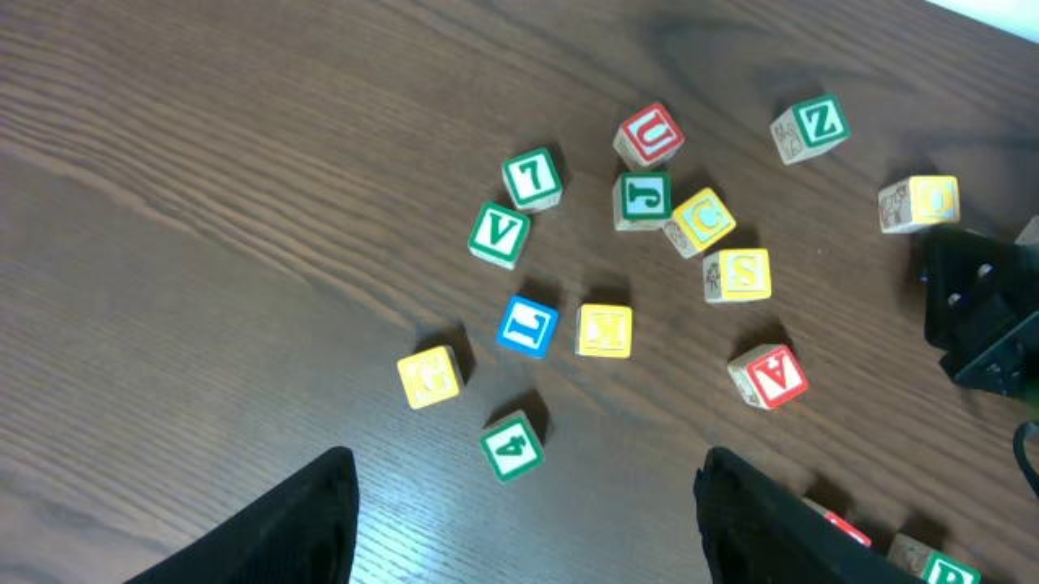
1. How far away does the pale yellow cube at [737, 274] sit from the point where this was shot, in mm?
It's roughly 317mm from the lens.
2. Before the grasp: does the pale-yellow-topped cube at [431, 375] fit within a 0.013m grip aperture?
no
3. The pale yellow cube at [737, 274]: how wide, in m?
Looks like 0.036m.
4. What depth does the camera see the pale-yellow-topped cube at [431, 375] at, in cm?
Close to 31.1cm.
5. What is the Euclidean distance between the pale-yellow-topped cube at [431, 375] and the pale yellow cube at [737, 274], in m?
roughly 0.193m
